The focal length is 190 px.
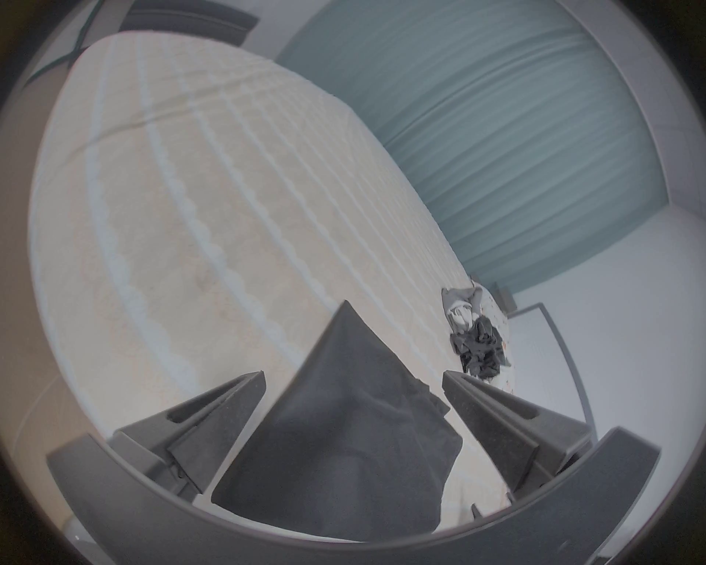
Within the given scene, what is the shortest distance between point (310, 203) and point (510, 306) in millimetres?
1756

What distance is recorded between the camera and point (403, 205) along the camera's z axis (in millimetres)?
677

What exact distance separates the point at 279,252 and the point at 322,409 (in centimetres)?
16.1

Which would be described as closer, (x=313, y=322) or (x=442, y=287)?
(x=313, y=322)

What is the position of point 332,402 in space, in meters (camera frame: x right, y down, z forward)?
(-0.018, 0.110, 0.157)

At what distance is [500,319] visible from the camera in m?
1.06

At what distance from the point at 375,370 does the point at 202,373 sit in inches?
6.88

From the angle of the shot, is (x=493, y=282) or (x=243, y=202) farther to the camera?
(x=493, y=282)

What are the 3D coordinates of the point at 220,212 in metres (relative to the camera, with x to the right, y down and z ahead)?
(-0.131, -0.070, 0.162)

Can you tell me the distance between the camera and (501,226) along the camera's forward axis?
4.100ft

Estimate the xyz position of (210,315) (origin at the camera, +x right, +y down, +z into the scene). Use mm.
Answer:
(-109, 25, 126)

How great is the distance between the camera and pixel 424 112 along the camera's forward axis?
1.09 m

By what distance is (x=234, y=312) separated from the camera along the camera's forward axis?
0.14 m

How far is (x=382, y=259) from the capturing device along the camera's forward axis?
36.2 centimetres

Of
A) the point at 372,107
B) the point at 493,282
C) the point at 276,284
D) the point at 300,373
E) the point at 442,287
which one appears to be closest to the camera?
the point at 300,373

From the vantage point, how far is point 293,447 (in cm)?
11.7

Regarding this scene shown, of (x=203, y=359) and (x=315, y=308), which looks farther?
(x=315, y=308)

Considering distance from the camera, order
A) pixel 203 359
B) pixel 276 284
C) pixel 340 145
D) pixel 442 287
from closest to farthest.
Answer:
1. pixel 203 359
2. pixel 276 284
3. pixel 340 145
4. pixel 442 287

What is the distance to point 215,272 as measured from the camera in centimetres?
14.0

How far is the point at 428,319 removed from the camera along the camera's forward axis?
41.1cm

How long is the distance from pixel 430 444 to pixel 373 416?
5.54 inches

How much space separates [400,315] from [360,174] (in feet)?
1.29

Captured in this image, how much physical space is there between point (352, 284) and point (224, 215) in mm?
178
